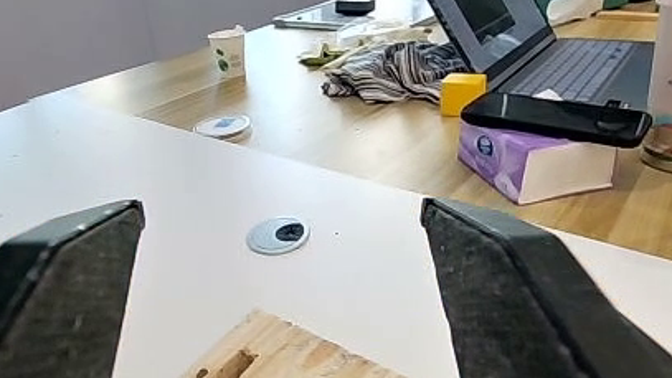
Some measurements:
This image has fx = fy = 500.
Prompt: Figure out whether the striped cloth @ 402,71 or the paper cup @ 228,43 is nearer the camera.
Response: The nearer one is the striped cloth.

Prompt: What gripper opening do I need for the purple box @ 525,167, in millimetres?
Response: 62 mm wide.

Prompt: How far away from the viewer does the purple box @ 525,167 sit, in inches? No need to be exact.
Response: Approximately 18 in.

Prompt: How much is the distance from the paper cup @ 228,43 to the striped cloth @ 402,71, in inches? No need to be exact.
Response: Straight line: 15 in.

